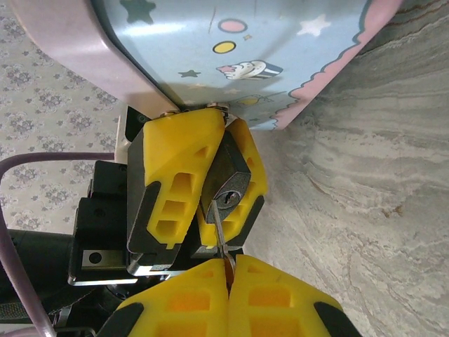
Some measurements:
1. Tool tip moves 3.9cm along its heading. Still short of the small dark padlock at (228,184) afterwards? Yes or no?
no
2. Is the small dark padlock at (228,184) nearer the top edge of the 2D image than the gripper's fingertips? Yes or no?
yes
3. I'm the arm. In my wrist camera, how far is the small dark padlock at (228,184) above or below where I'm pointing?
up by 2.1cm
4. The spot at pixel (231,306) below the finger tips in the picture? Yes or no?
yes
